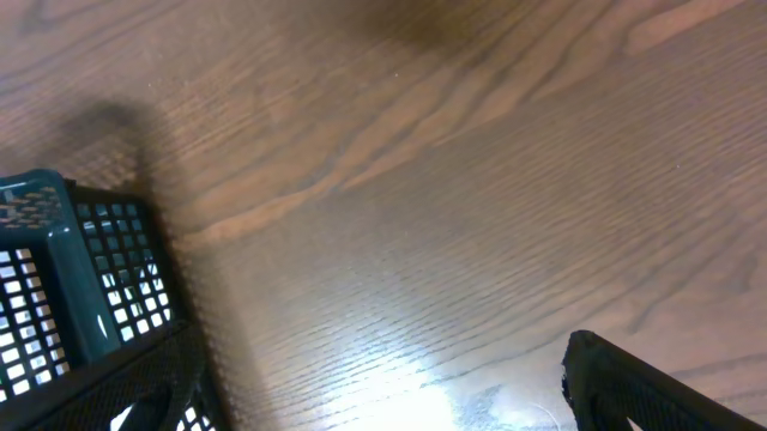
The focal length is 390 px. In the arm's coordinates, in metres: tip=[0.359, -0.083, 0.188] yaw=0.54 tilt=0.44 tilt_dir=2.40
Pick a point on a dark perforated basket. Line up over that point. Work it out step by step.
Dark perforated basket: pixel (115, 291)
Going straight down, the gripper lands at: (416, 257)
Error right in the image ~ -0.193 m
Error up in the image ~ -0.018 m
Image right, in the arm's axes = (cos(yaw), sin(yaw)) = (cos(0.54), sin(0.54)) = (0.858, 0.514)
Image up, in the arm's axes = (-sin(yaw), cos(yaw)) = (-0.514, 0.858)
Move = error right * image right + error up * image up = -0.193 * (0.858, 0.514) + (-0.018) * (-0.514, 0.858) = (-0.156, -0.115) m
Target = tip + move = (0.359, -0.083) + (-0.156, -0.115) = (0.203, -0.198) m
Length of the move = sqrt((-0.156)**2 + (-0.115)**2) = 0.194 m
Lined up to begin with (within 0.02 m)? 0.194 >= 0.02, so no
